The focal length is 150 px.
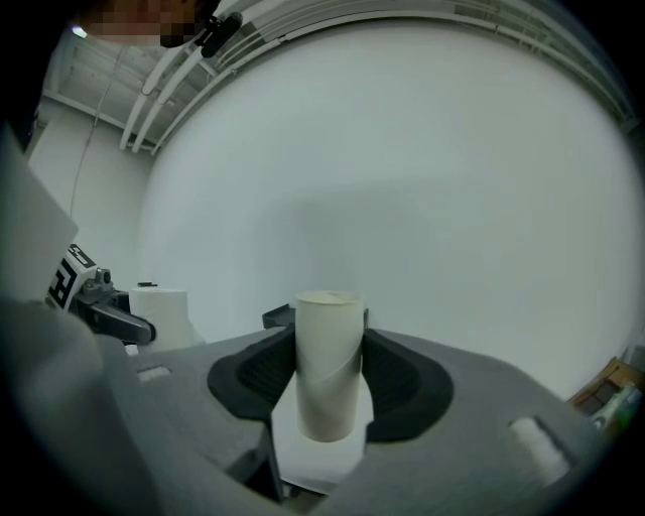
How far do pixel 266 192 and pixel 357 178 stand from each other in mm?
248

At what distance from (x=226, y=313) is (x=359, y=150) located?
589mm

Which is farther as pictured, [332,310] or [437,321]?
[437,321]

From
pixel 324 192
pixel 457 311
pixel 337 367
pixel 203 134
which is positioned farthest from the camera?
pixel 203 134

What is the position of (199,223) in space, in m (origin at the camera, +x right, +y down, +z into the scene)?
(-0.490, -0.120, 0.494)

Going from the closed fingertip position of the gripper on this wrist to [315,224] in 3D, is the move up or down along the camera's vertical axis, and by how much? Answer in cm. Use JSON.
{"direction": "up", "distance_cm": 12.0}

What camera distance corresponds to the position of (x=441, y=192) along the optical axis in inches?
10.17

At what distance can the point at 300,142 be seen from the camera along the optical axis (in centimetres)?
37.9

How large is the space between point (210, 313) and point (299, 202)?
47.4 centimetres

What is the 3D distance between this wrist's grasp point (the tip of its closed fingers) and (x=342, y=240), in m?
0.231

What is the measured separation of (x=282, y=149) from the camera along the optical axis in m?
0.397

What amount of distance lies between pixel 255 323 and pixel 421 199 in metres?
0.497

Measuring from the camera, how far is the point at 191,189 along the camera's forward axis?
1.811 ft

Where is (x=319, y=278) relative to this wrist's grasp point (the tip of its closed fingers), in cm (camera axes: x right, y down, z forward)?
(-0.1, 0.1, 21.7)

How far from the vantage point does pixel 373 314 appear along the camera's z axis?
284mm

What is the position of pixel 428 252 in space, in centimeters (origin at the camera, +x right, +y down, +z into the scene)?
(20.4, -0.3, 26.2)

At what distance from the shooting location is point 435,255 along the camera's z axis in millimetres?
257

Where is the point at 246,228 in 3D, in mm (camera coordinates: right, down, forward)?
(-222, -73, 405)

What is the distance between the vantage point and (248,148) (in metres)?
0.449

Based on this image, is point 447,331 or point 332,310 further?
point 447,331

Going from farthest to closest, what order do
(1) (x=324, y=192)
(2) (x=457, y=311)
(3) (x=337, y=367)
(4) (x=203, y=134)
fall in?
(4) (x=203, y=134) → (1) (x=324, y=192) → (2) (x=457, y=311) → (3) (x=337, y=367)

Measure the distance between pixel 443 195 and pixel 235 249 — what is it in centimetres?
54.5

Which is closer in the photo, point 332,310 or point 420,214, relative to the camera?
point 332,310

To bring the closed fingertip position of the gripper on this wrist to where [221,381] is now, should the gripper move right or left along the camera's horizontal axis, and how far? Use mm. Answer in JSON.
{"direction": "left", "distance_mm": 33}

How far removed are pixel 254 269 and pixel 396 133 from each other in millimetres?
506

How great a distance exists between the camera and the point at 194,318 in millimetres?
464

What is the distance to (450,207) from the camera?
0.251m
